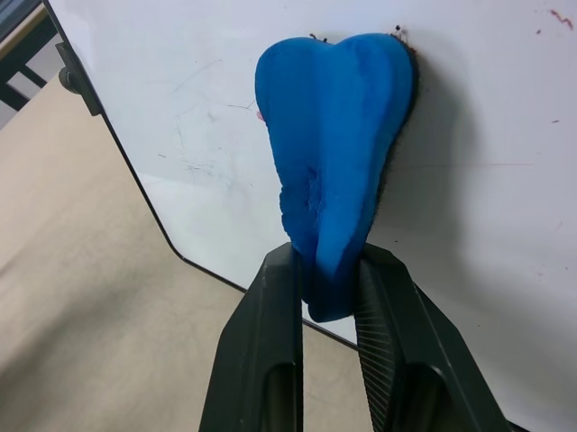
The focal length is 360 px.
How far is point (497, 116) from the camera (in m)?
0.073
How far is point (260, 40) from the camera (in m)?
0.099
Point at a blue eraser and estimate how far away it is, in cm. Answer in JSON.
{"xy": [334, 103], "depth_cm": 7.6}
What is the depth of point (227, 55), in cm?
10.9
